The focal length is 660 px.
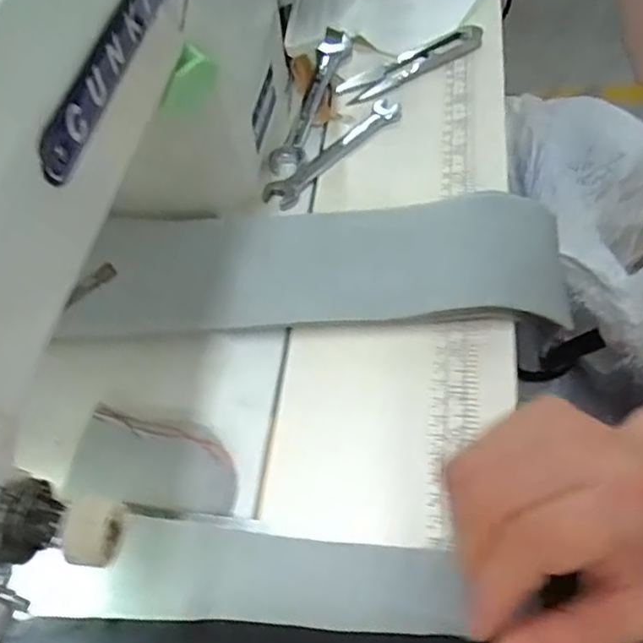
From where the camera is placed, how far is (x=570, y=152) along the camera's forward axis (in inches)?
40.58

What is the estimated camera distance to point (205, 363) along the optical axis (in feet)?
1.186

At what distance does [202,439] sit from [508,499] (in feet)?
0.520

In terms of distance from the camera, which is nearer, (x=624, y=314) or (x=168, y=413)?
(x=168, y=413)

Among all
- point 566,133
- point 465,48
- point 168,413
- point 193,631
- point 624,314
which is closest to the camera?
point 193,631

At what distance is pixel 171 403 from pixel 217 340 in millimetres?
43

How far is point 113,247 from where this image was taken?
16.66 inches

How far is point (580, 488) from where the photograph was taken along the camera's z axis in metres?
0.235

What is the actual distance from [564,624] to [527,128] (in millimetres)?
828

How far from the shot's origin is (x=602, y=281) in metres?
0.726

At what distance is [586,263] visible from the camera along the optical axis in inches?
28.63

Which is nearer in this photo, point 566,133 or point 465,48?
point 465,48

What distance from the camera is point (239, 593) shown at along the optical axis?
0.960ft

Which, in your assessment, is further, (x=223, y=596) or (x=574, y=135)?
(x=574, y=135)

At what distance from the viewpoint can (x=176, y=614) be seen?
0.287m

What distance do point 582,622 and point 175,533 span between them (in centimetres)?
17.2

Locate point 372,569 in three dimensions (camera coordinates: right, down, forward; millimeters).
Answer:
(22, 108, 291)

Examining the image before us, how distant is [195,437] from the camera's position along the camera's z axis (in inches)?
13.18

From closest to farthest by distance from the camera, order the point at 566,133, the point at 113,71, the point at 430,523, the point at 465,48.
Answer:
the point at 113,71
the point at 430,523
the point at 465,48
the point at 566,133

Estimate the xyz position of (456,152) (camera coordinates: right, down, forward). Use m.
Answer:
(0.088, -0.110, 0.434)

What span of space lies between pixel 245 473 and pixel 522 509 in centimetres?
13.9

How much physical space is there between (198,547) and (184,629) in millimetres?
35

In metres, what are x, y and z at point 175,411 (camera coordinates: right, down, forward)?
(-0.076, 0.047, 0.345)
